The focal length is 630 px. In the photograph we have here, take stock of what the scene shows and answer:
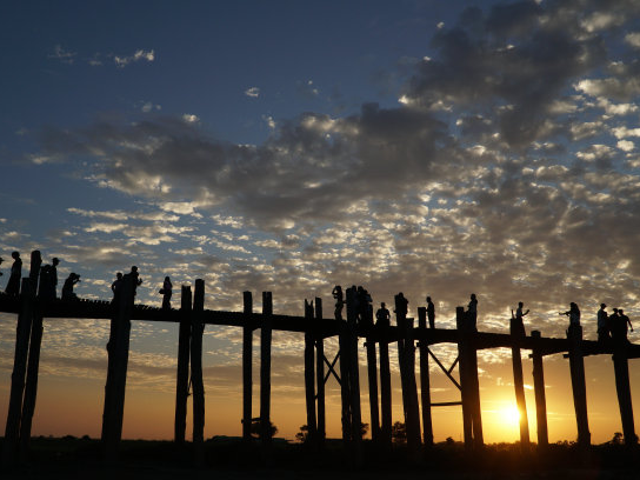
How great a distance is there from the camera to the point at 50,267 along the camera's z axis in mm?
15708

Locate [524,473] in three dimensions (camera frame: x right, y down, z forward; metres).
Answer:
(5.67, 6.50, 17.55)

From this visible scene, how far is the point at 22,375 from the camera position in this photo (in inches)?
572

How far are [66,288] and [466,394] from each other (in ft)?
39.5

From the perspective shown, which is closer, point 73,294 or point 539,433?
point 73,294

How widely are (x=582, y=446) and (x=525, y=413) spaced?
189cm

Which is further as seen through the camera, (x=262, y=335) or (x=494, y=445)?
(x=494, y=445)

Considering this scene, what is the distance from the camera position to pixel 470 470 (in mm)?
18054

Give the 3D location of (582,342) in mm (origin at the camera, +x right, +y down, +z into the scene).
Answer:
(8913, 3495, 21457)

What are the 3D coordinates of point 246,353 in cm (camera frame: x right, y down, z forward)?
(-208, 321, 1764)

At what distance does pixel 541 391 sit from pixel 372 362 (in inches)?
228

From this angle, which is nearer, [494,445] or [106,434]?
[106,434]

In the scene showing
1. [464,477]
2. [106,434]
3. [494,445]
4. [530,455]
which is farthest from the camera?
[494,445]

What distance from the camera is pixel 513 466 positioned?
61.4 ft

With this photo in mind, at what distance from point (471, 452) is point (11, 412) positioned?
1292 cm

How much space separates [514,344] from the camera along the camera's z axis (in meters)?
20.4

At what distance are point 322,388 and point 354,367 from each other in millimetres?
2118

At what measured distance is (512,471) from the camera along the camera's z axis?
18.0 m

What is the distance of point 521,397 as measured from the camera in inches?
798

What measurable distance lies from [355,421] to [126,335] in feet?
22.0

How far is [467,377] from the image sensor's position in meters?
19.3

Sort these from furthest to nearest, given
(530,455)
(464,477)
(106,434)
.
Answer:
(530,455), (464,477), (106,434)

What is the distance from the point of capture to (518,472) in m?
17.8
